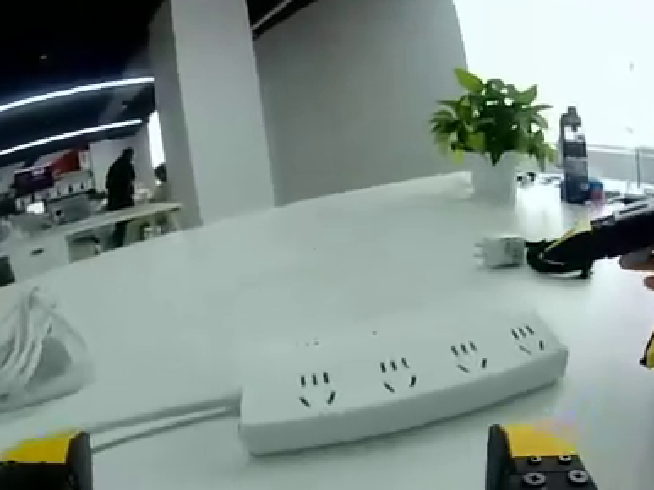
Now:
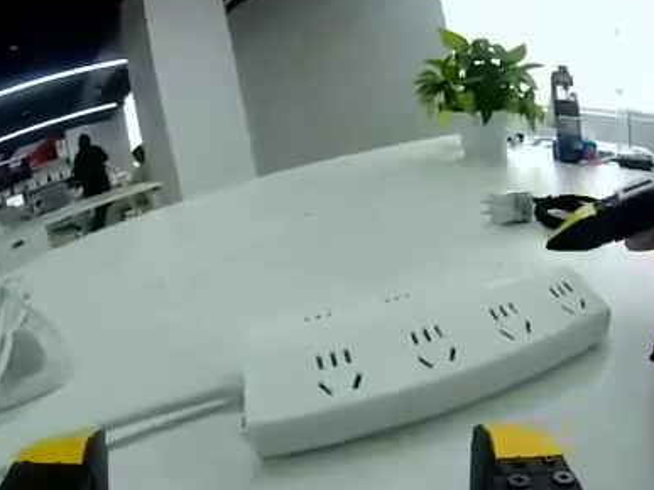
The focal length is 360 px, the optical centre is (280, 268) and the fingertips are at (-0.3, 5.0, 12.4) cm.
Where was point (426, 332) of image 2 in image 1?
[394, 362]
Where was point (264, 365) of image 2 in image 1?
[259, 381]
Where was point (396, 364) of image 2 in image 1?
[365, 386]
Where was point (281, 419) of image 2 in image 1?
[268, 423]
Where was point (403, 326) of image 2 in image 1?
[375, 357]
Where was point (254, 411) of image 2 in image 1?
[248, 417]
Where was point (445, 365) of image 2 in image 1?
[406, 390]
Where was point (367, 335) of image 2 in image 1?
[345, 361]
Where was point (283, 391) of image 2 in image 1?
[271, 401]
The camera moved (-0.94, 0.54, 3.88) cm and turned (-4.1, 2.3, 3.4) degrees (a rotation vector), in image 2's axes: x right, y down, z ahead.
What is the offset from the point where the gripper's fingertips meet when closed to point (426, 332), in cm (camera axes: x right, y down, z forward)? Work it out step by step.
In image 1: (394, 362)
Lens distortion: small
Without the rotation = (394, 362) rotated by (4.1, -2.3, -3.4) degrees = (381, 328)
Shift in x = 381 - 426 = -45 px
Pixels from centre = 381 - 280 = 101 px
Depth = (focal length * move right - pixels from centre * move ahead) / shift = (360 * (-0.94) - 101 * 3.88) / (-45) = (-338.4 - 391.88) / (-45) = -730.28 / (-45) = 16.2 cm
Right of the camera ~ 7.1 cm
Down from the camera ~ 3.1 cm
From the fingertips = (right, down, depth) - fingertips = (7.1, 3.1, 16.2) - (-0.3, 5.0, 12.4) = (7.4, -1.9, 3.8) cm
Would the fingertips close on that exact spot? no
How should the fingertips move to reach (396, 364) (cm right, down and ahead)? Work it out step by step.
In image 1: (365, 386)
Lens distortion: small
Without the rotation = (365, 386) rotated by (4.1, -2.3, -3.4) degrees = (354, 353)
Shift in x = 354 - 396 = -42 px
Pixels from centre = 354 - 280 = 74 px
Depth = (focal length * move right - pixels from centre * move ahead) / shift = (360 * (-0.94) - 74 * 3.88) / (-42) = (-338.4 - 287.12) / (-42) = -625.52 / (-42) = 14.9 cm
Right of the camera ~ 5.1 cm
Down from the camera ~ 4.2 cm
From the fingertips = (right, down, depth) - fingertips = (5.1, 4.2, 14.9) - (-0.3, 5.0, 12.4) = (5.4, -0.8, 2.5) cm
Would the fingertips close on that exact spot? no
